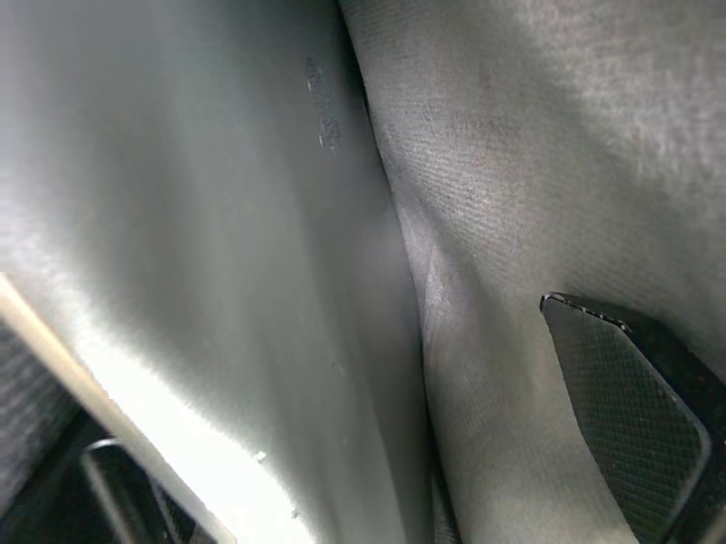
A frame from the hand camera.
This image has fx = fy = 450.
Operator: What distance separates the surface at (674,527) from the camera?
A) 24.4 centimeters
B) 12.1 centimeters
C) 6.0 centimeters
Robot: C) 6.0 centimeters
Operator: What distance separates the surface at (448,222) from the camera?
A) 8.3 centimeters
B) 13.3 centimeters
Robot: B) 13.3 centimeters
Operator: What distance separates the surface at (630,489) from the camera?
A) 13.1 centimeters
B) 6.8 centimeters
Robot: B) 6.8 centimeters
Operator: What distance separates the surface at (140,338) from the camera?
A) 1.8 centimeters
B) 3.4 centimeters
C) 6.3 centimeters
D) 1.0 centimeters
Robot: C) 6.3 centimeters
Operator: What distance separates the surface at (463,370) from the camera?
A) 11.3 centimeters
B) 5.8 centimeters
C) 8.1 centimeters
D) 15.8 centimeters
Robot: D) 15.8 centimeters
